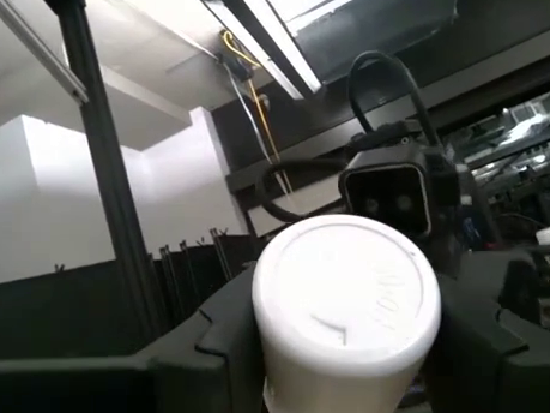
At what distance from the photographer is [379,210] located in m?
0.217

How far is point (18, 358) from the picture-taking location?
87.50 inches

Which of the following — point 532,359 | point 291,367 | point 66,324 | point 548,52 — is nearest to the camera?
point 532,359

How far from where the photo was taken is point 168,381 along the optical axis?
4.2 centimetres

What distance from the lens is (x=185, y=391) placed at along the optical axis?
0.152ft

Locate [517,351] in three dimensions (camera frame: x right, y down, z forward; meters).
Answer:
(0.038, 0.023, 0.057)

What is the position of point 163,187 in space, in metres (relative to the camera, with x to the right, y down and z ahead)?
(-1.054, -0.177, 3.825)

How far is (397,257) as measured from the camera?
0.086 meters

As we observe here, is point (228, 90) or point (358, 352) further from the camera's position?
point (228, 90)

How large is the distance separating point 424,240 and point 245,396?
161 millimetres

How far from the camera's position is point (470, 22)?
3516mm

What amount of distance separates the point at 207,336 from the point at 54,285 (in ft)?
8.888

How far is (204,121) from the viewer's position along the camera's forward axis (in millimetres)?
4007

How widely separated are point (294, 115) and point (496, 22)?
208.5 cm

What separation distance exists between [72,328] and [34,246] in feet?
3.537

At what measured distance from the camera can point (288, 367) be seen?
0.076 metres

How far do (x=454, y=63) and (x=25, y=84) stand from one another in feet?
11.974

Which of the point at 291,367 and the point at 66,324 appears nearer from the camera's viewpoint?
the point at 291,367

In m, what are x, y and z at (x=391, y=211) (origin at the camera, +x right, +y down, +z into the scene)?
(0.065, 0.003, 0.214)

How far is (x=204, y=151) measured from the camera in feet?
12.796

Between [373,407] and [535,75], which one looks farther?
[535,75]

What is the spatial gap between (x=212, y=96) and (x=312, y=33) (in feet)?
4.136

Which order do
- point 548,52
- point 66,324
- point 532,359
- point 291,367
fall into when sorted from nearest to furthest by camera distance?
point 532,359 < point 291,367 < point 66,324 < point 548,52
